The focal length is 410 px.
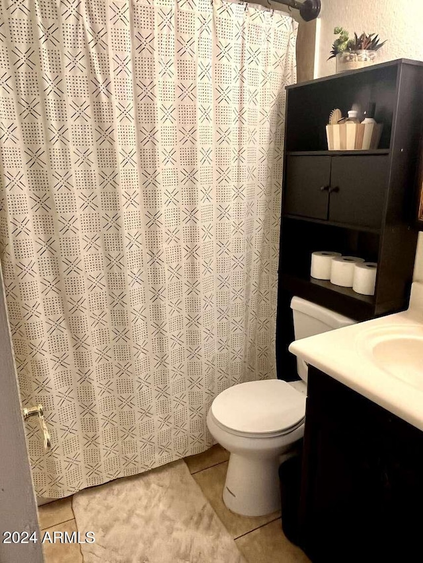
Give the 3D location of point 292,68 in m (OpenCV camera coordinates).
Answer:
(0.36, -0.95, 1.82)

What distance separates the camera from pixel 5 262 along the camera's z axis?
143 cm

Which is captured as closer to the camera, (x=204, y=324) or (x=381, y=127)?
(x=381, y=127)

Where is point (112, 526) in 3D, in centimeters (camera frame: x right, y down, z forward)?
(-40, 98, 164)

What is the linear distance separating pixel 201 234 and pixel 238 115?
528mm

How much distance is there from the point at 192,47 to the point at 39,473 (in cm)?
180

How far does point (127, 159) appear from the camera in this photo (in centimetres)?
154

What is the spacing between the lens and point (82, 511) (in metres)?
1.70

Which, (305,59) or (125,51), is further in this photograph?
(305,59)

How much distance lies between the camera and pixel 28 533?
0.59m

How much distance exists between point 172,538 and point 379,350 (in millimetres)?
1076

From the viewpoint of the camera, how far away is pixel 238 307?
197 centimetres

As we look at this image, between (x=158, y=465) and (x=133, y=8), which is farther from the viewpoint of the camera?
(x=158, y=465)

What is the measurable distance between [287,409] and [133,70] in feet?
4.66

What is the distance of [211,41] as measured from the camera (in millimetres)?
1599

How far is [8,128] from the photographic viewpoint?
4.38 ft

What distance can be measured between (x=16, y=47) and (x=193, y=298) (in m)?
1.11

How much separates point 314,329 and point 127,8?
1435 mm

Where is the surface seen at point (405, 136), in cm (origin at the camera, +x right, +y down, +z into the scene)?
(66, -49, 139)

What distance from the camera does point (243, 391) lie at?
1.76m

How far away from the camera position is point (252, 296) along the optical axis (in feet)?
6.59
